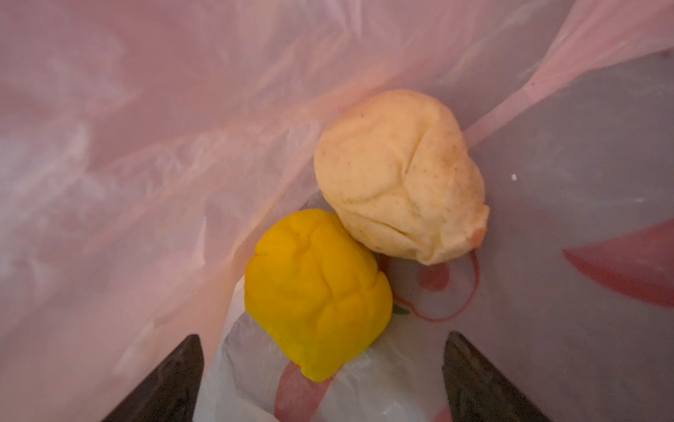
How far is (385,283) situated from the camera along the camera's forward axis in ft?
0.48

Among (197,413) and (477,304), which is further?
(197,413)

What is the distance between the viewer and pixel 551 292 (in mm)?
124

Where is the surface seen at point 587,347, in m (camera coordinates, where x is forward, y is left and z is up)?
(0.116, -0.090, -0.045)

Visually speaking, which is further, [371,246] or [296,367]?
[296,367]

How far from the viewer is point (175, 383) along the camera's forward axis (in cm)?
7.9

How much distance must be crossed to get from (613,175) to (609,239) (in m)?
0.02

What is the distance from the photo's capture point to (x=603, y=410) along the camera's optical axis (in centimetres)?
11.0

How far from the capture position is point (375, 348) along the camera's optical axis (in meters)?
0.16

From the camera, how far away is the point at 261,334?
0.665 feet

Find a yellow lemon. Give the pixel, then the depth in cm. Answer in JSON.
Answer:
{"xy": [316, 293], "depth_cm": 13.6}

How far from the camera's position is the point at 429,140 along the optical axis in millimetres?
119

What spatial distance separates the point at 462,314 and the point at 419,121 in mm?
83

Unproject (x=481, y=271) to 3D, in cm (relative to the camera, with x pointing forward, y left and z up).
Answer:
(13.9, -6.5, -2.5)

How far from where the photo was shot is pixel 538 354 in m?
0.12

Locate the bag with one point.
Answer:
(134, 135)

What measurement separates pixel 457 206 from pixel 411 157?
0.082ft

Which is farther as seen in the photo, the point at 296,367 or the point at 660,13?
the point at 296,367

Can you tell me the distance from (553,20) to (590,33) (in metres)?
0.02
